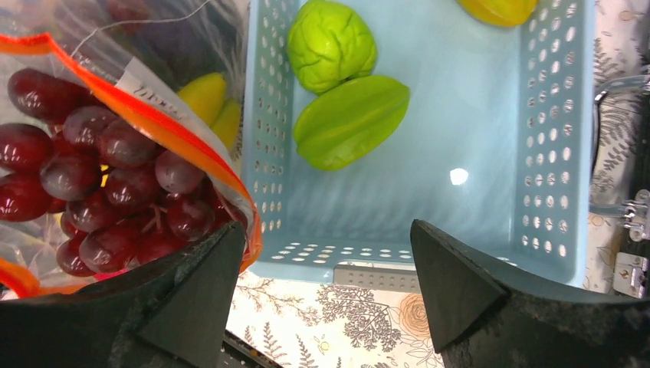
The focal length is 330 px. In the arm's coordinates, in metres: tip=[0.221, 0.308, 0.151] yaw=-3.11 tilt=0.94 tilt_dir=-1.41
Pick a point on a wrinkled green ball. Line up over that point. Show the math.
Wrinkled green ball: at (333, 47)
Where the gripper would land: (357, 217)
Offset right in the picture: about -0.010 m
Offset up in the picture: about 0.121 m
Picture right, in the arm's axes = (cos(yaw), sin(yaw)) = (cos(-3.11), sin(-3.11)) = (-1.000, -0.032)
Picture up, in the arm's axes = (-sin(yaw), cos(yaw)) = (0.032, -1.000)
Move = offset right * picture right + offset up * picture up = -0.010 * (-1.000, -0.032) + 0.121 * (0.032, -1.000) = (0.014, -0.121) m
New position = tip + move = (0.221, 0.308) + (0.014, -0.121) = (0.235, 0.187) m
Distance to move = sqrt(0.014^2 + (-0.121)^2) = 0.122 m
Lined up before moving (within 0.02 m)? 0.122 >= 0.02, so no
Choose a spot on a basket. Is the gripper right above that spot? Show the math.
Basket: at (479, 168)
Where the gripper would land: (357, 217)
Offset right in the picture: about 0.101 m
Offset up in the picture: about 0.041 m
Picture right, in the arm's axes = (cos(yaw), sin(yaw)) = (cos(-3.11), sin(-3.11)) = (-1.000, -0.032)
Picture up, in the arm's axes = (-sin(yaw), cos(yaw)) = (0.032, -1.000)
Move = offset right * picture right + offset up * picture up = 0.101 * (-1.000, -0.032) + 0.041 * (0.032, -1.000) = (-0.100, -0.044) m
New position = tip + move = (0.221, 0.308) + (-0.100, -0.044) = (0.121, 0.264) m
Distance to move = sqrt((-0.100)^2 + (-0.044)^2) = 0.109 m
Lined up (within 0.02 m)? 0.109 >= 0.02, so no
